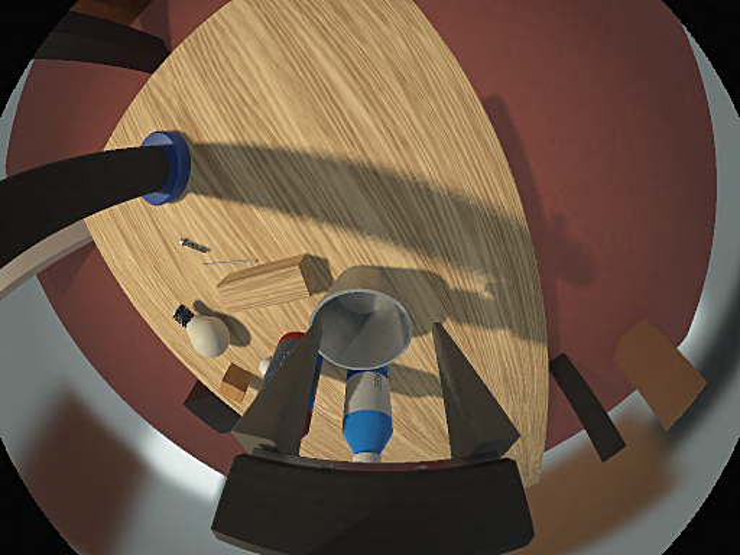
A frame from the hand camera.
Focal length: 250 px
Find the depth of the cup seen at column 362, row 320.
281 mm
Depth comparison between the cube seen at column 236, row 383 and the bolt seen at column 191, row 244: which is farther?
the cube
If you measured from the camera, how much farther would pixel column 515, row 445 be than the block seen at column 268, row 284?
261 mm
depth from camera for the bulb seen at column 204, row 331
258 mm
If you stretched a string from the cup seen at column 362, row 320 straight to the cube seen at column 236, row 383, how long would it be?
223 mm
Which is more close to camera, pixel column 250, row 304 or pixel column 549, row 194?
pixel column 250, row 304
